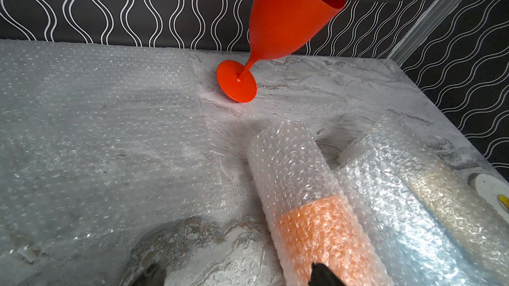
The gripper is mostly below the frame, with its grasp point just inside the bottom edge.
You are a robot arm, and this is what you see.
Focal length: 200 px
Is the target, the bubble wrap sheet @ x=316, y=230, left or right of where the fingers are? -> Right for the bubble wrap sheet @ x=316, y=230.
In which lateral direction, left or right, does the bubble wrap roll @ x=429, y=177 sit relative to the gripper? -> Right.
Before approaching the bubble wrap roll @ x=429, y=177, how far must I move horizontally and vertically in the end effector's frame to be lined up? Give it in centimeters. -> Move 23.8 cm right and 3.9 cm down.
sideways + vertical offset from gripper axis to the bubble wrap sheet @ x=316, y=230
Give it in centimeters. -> It's 7.0 cm right and 4.4 cm down.
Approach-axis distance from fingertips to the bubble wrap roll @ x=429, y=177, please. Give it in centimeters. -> Around 15.5 cm forward.
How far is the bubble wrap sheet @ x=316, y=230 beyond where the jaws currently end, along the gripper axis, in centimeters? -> 7.6 cm more.
